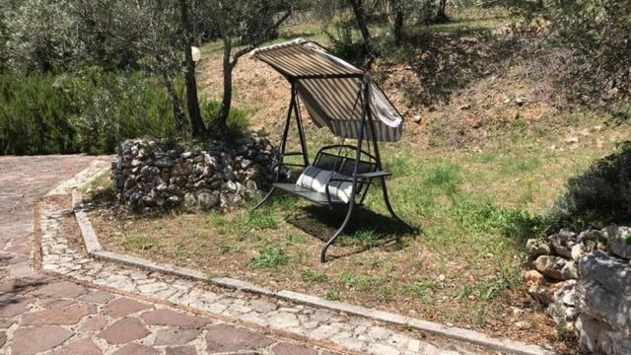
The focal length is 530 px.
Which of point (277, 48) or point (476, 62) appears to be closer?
point (277, 48)

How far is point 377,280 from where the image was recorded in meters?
4.56

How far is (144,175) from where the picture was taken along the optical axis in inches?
269

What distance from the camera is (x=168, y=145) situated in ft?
23.3

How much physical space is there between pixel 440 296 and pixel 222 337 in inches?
69.5

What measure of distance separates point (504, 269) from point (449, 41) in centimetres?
909

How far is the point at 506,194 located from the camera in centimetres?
684

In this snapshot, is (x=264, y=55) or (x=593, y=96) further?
(x=264, y=55)

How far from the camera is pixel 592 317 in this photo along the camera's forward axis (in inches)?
130

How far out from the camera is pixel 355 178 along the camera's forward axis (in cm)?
527

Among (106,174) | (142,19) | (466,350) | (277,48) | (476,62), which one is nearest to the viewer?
(466,350)

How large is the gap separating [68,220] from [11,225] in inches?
27.0

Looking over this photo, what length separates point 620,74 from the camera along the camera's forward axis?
481 centimetres

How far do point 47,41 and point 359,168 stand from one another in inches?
199

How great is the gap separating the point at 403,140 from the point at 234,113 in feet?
11.8

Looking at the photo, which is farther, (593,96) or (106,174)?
(106,174)

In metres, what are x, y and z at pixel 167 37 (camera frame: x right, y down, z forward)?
(-1.96, -1.84, 7.00)

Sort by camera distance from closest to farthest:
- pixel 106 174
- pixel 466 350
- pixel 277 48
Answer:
pixel 466 350 → pixel 277 48 → pixel 106 174

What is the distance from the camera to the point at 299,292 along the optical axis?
442 cm

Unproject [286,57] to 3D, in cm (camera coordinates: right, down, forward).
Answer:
(-33, -135, 597)

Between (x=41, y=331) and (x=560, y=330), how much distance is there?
147 inches

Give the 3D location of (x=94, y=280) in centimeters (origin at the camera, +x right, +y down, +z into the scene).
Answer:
(-202, 94, 483)

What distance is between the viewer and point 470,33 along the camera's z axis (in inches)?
510
